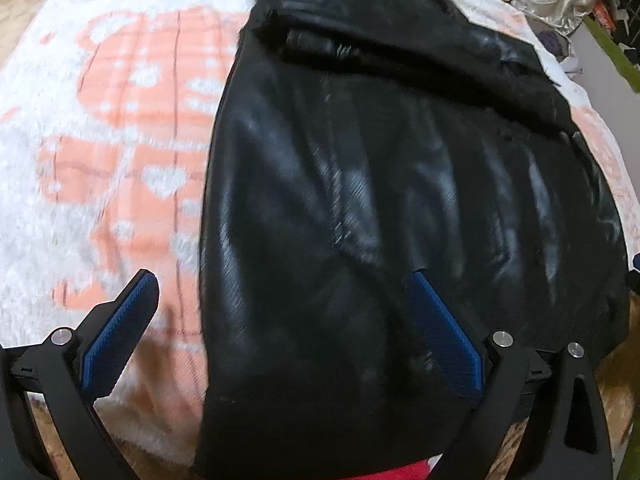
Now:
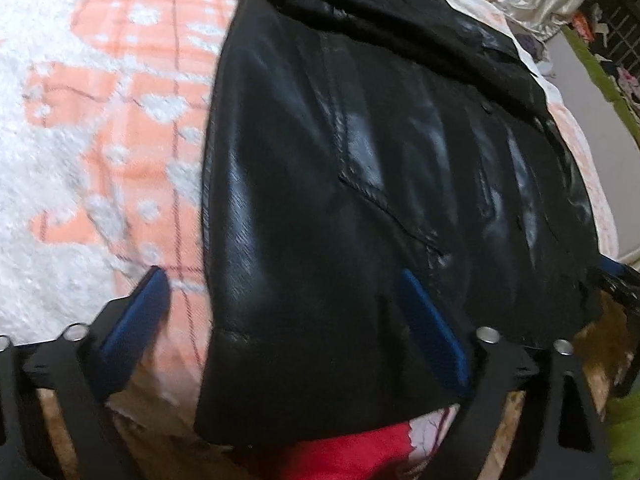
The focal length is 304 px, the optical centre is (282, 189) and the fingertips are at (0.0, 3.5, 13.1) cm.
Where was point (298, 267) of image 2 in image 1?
[288, 337]
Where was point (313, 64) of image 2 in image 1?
[311, 117]
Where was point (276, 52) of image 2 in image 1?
[271, 109]
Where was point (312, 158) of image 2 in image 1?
[305, 227]
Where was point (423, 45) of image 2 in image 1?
[434, 72]
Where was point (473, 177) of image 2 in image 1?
[484, 217]
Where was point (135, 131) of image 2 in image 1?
[138, 206]
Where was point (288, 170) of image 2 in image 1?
[280, 242]
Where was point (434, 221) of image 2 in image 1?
[436, 278]
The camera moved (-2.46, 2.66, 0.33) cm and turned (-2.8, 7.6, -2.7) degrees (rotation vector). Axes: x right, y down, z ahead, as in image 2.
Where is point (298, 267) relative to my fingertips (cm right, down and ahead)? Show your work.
In image 1: (288, 337)
Lens distortion: significant, but it mostly cancels in the depth
With the camera's turn undone = (288, 337) rotated by (2.8, -7.6, 2.7) degrees = (241, 319)
Disparity in x = 241 - 298 = -57 px
Pixels from centre = 241 - 282 = -41 px
Depth = (focal length · move right - pixels from centre · move ahead) / disparity = (304 · (-2.46) - (-41) · 0.33) / (-57) = (-747.84 - (-13.53)) / (-57) = -734.31 / (-57) = 12.9 cm
Right of the camera = (x - centre x) · depth / focal length = (298 - 282) · 12.9 / 304 = 0.7 cm
Down from the camera = (y - centre y) · depth / focal length = (267 - 189) · 12.9 / 304 = 3.3 cm
From the fingertips = (right, down, depth) - fingertips = (0.7, 3.3, 12.9) - (0.0, 3.5, 13.1) = (0.7, -0.2, -0.2) cm
Is that point where the fingertips would close? yes
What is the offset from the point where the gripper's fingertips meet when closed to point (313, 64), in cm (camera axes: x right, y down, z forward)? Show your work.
In image 1: (311, 117)
Lens distortion: small
With the camera's turn undone = (311, 117) rotated by (2.8, -7.6, 2.7) degrees = (274, 102)
Disparity in x = 274 - 313 = -39 px
Pixels from centre = 274 - 282 = -8 px
Depth = (focal length · move right - pixels from centre · move ahead) / disparity = (304 · (-2.46) - (-8) · 0.33) / (-39) = (-747.84 - (-2.64)) / (-39) = -745.2 / (-39) = 19.1 cm
Right of the camera ≈ 2.1 cm
Down from the camera ≈ -8.3 cm
From the fingertips = (right, down, depth) - fingertips = (2.1, -8.3, 19.1) - (0.0, 3.5, 13.1) = (2.1, -11.8, 6.0) cm
Is that point where the fingertips would close? no
